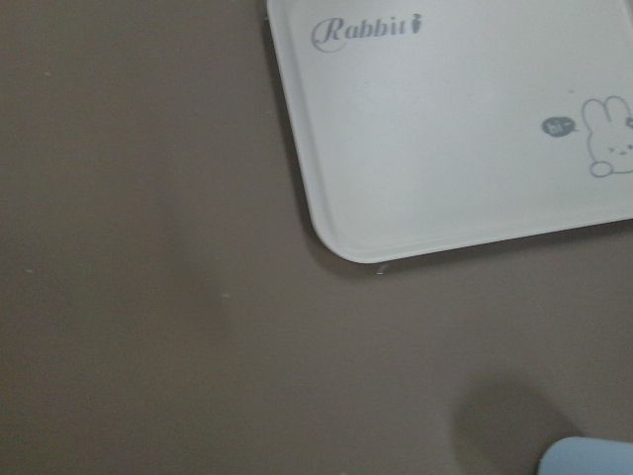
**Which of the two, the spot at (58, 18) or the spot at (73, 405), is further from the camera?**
The spot at (58, 18) is the farther one.

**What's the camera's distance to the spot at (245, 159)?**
31.7 cm from the camera.

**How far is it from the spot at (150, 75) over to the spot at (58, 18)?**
About 7.7 cm apart.

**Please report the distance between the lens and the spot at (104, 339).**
About 28.5 cm.

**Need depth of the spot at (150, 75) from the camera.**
Roughly 32.0 cm.

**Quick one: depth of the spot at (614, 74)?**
About 36.6 cm from the camera.

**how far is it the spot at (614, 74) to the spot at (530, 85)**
About 7.6 cm, straight-line.

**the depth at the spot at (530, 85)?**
About 35.4 cm from the camera.

